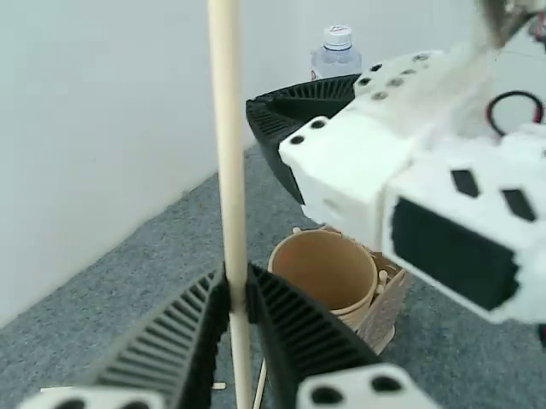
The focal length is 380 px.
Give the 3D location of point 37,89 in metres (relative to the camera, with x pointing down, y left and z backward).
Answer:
(-0.129, 0.257, -0.425)

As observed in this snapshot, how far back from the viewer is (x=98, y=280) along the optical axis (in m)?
0.47

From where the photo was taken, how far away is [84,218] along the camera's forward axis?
52.2 centimetres

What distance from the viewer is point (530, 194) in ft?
0.36

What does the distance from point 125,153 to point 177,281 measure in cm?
20.0

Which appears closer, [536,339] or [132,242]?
[536,339]

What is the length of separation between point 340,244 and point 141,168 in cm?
36.7

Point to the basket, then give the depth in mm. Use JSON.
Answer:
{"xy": [386, 311], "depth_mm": 317}

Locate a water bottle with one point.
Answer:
(337,51)

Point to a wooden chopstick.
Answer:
[223, 128]

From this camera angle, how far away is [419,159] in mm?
127

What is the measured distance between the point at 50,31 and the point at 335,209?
41.7cm

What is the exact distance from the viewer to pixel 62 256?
1.674 feet

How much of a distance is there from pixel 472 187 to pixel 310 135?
0.06 metres

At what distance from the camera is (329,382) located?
74mm

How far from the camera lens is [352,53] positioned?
505 millimetres

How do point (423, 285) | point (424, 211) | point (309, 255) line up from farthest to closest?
1. point (423, 285)
2. point (309, 255)
3. point (424, 211)

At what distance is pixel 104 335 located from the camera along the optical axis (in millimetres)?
417

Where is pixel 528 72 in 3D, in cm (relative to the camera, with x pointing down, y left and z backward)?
(-18.1, -35.0, -52.4)

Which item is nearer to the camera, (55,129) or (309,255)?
(309,255)

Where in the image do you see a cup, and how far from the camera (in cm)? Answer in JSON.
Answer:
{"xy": [324, 268], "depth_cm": 31.2}
